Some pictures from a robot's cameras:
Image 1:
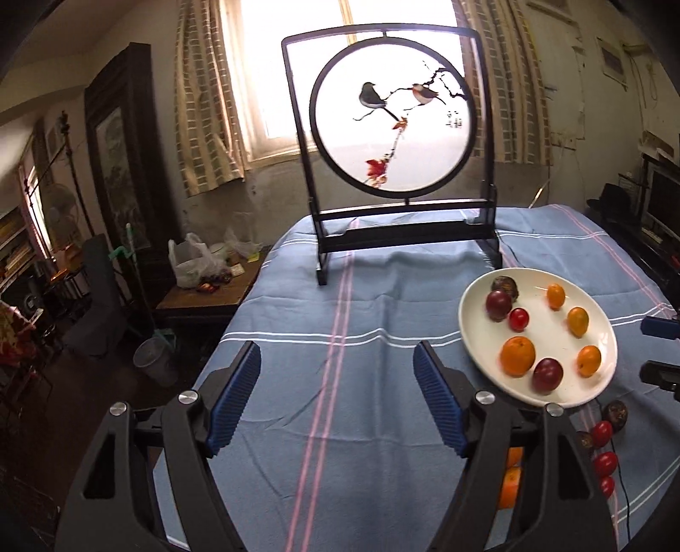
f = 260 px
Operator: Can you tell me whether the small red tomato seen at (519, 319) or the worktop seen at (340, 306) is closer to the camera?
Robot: the small red tomato
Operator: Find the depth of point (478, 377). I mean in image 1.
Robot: Depth: 10.1 inches.
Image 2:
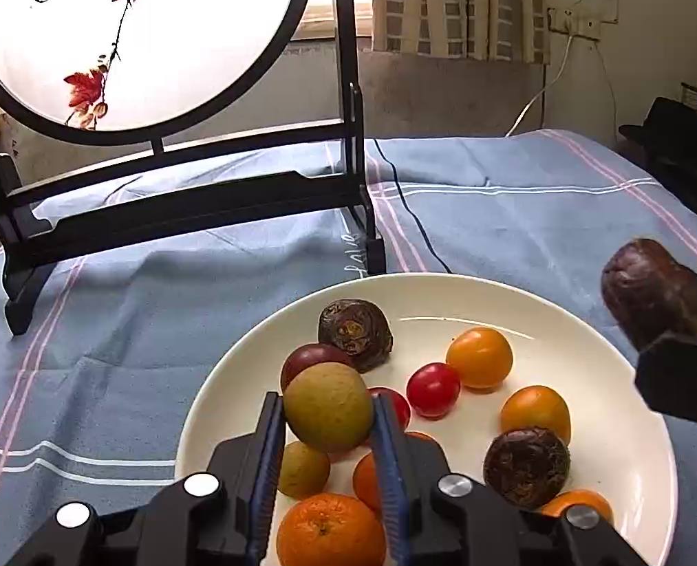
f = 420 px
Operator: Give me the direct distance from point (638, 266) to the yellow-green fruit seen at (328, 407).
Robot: 3.4 inches or so.
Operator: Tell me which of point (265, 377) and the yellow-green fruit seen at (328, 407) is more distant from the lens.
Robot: Point (265, 377), it's more distant.
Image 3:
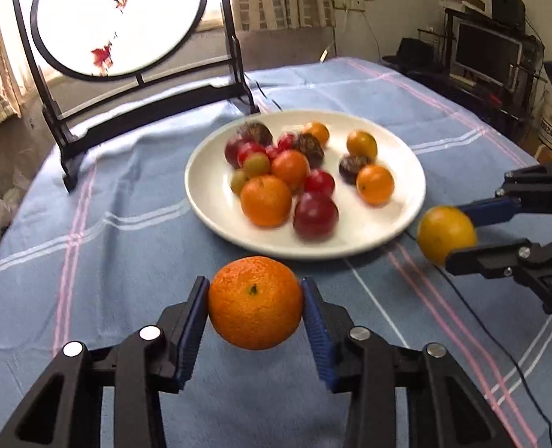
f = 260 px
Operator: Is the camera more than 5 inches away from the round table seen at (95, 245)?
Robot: yes
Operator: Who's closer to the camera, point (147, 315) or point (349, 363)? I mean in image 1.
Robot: Point (349, 363), it seems.
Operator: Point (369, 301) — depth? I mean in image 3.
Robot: Maybe 7.6 inches.
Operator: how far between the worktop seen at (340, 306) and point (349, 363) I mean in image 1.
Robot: They're about 4.5 inches apart.
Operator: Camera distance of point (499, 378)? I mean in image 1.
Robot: 9.3 inches, roughly.
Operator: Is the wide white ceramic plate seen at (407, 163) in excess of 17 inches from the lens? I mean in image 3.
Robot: no
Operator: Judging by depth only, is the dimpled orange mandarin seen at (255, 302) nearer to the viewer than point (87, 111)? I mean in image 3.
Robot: yes
